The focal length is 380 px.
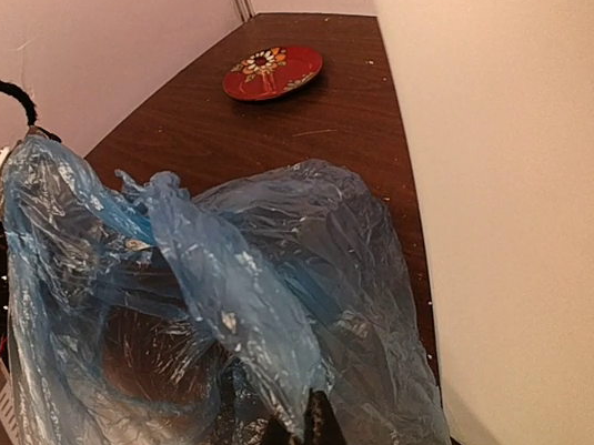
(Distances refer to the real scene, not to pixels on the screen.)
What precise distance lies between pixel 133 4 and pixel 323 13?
379 mm

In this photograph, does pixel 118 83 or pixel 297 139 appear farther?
pixel 118 83

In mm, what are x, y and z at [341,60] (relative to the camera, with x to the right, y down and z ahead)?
(69, -252, 547)

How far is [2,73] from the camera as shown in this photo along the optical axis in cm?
42.6

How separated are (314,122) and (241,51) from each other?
304 mm

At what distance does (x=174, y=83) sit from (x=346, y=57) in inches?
12.54

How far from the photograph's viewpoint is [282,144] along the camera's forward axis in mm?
447

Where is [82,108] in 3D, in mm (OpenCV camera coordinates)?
(-378, -197, 568)

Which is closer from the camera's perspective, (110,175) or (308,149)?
(308,149)

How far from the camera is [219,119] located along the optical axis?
0.520 metres

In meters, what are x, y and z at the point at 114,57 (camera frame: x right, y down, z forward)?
(-0.334, -0.298, 0.586)

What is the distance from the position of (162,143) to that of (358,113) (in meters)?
0.282

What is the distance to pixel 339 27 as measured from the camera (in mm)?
627

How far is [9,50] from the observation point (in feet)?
1.379

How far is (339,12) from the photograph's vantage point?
678 millimetres

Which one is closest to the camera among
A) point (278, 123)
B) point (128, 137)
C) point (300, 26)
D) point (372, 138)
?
point (372, 138)

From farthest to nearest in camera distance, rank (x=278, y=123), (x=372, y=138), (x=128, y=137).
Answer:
(x=128, y=137), (x=278, y=123), (x=372, y=138)

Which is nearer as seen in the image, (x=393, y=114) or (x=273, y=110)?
(x=393, y=114)

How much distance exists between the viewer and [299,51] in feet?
1.854

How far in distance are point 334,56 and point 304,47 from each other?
0.051 meters

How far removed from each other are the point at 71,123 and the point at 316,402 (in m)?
0.655

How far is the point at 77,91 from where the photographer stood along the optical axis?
548 millimetres

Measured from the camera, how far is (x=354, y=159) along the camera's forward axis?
0.402m
